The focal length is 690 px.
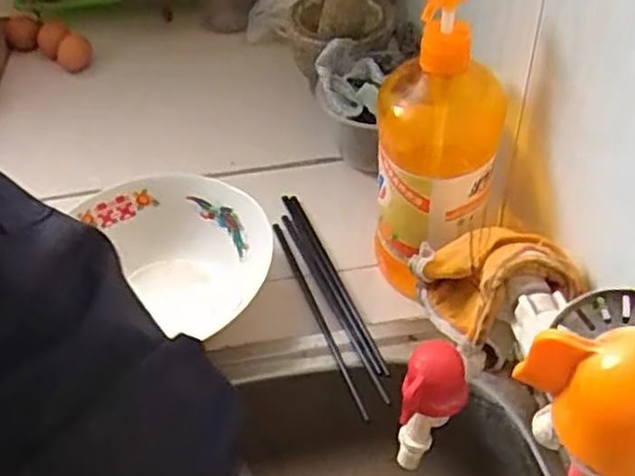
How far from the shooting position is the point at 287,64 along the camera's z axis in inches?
34.85

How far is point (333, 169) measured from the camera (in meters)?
0.74

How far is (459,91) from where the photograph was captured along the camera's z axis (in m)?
0.49

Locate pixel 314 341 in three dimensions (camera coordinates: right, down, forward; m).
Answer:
(-0.002, 0.086, 0.570)

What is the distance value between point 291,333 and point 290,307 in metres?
0.03

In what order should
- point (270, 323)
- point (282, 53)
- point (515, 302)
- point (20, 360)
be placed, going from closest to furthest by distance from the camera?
1. point (20, 360)
2. point (515, 302)
3. point (270, 323)
4. point (282, 53)

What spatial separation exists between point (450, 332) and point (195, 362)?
202 mm

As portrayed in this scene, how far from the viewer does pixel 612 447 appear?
210 millimetres

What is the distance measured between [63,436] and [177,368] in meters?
0.06

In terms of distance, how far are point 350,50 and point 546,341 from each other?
0.54m

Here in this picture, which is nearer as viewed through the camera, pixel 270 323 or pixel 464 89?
pixel 464 89

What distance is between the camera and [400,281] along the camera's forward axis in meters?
0.60

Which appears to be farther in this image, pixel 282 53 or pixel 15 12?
pixel 15 12

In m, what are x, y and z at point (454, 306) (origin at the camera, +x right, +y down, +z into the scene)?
(0.096, 0.048, 0.479)

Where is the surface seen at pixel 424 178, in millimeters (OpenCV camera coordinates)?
(79, -44, 506)

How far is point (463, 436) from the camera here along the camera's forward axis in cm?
59.2

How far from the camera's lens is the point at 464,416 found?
59.0 centimetres

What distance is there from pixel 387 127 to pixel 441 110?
0.04 metres

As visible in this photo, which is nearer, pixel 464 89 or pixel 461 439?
pixel 464 89

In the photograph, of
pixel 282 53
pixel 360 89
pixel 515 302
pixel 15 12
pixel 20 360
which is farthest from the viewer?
pixel 15 12

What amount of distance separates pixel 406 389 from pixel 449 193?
15.7 cm

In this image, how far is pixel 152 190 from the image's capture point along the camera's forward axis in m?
0.65

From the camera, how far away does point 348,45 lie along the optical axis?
0.70 m
